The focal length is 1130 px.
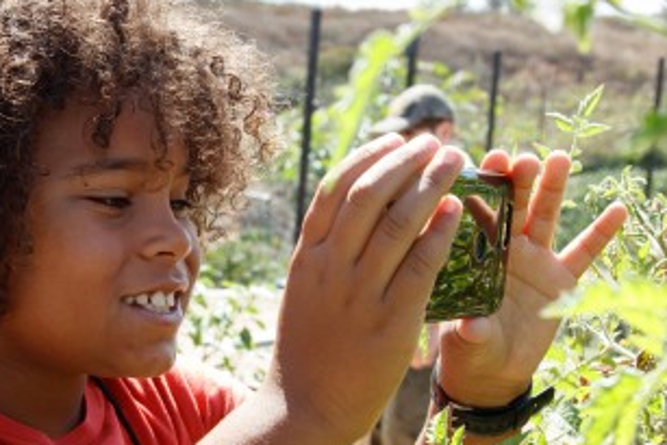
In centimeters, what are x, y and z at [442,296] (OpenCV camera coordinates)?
(10, 7, 110)

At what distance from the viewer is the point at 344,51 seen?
85.6 ft

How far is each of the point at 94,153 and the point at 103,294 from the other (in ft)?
0.59

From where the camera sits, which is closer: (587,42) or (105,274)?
(587,42)

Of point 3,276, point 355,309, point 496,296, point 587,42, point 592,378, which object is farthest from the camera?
point 3,276

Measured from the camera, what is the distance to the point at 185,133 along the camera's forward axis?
147cm

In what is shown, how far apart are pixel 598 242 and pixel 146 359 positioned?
53 centimetres

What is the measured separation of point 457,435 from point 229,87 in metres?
1.03

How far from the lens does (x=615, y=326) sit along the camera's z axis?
87cm

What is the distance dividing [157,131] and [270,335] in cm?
269

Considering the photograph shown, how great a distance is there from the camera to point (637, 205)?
77 cm

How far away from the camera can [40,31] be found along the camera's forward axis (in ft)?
4.73

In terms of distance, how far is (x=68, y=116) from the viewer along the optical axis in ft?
4.60

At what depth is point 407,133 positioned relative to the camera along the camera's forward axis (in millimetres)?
4816

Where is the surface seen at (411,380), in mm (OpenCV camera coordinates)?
(298, 610, 4407)

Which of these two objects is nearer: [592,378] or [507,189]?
[592,378]

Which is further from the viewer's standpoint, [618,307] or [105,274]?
[105,274]

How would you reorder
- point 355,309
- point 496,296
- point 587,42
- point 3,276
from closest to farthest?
point 587,42 → point 355,309 → point 496,296 → point 3,276

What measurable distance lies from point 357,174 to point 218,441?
265 millimetres

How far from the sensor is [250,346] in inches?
136

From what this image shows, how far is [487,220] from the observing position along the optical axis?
1123mm

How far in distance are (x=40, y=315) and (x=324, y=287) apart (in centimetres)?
51

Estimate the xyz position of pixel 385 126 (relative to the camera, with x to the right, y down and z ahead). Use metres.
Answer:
(0.21, -0.39, 4.77)
